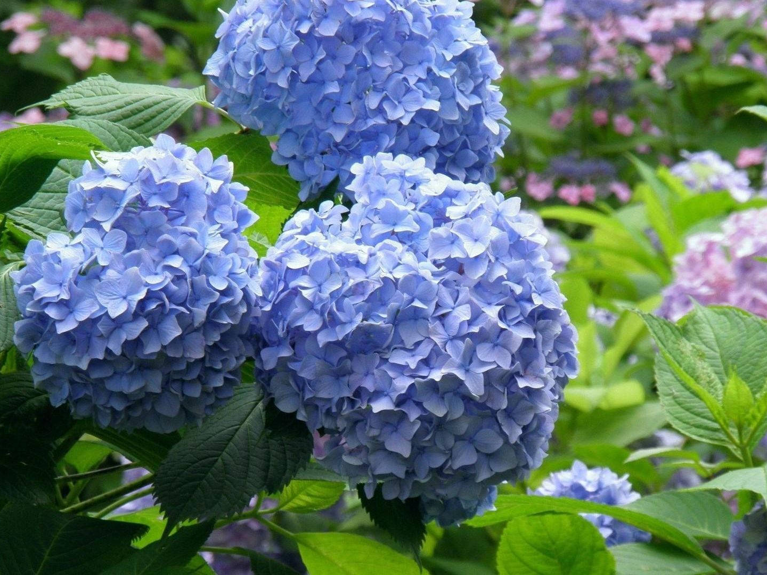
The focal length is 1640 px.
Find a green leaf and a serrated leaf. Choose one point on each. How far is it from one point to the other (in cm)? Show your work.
Green leaf: at (580, 506), depth ~ 92.1 cm
Serrated leaf: at (127, 103), depth ~ 88.1 cm
Difference in the image plane ~ 33.3 cm
Depth difference = 92.1 - 88.1 = 4.0 cm
Distance = sqrt(difference in the image plane**2 + depth difference**2) = sqrt(33.3**2 + 4.0**2) = 33.5 cm
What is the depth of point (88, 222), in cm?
75.8
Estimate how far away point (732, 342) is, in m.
0.961
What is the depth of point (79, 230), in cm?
76.0
